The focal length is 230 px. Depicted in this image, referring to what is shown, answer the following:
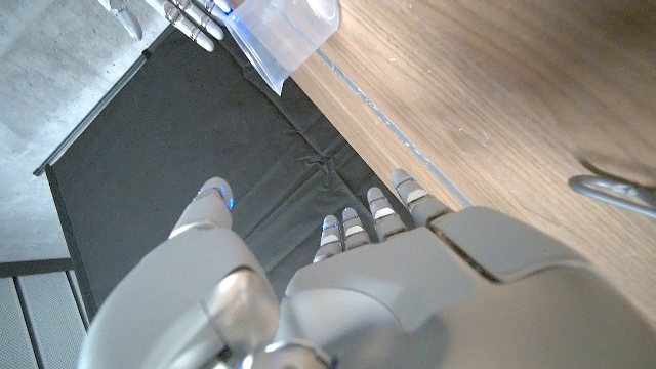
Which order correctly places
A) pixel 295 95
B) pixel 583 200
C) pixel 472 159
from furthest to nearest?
pixel 295 95, pixel 472 159, pixel 583 200

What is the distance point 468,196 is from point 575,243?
9.3 centimetres

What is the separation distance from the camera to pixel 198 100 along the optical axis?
0.722 meters

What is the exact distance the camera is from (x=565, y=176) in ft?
0.464

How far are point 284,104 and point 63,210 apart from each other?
2.704 feet

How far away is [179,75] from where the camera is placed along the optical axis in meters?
0.766

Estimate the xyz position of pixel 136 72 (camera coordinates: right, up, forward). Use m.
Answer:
(-0.669, 0.391, 0.819)

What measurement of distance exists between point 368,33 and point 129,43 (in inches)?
38.09

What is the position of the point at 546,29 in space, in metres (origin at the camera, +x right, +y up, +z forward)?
(0.100, 0.066, 0.102)

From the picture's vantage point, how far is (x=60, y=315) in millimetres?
1005

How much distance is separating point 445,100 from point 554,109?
0.075 meters

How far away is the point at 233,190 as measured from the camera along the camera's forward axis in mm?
627

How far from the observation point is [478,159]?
200 mm

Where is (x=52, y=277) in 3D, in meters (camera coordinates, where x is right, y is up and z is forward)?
(-1.191, -0.351, 1.006)

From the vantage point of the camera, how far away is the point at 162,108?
2.473ft

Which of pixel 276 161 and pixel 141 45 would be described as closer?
pixel 276 161

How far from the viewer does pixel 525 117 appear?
138 mm

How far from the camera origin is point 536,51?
11.1 centimetres

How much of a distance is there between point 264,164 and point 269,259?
0.231 metres

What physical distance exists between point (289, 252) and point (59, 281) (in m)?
1.212

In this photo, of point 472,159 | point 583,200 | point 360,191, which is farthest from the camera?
point 360,191

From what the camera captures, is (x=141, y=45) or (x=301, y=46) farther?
(x=141, y=45)

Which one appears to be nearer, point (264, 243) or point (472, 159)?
point (472, 159)
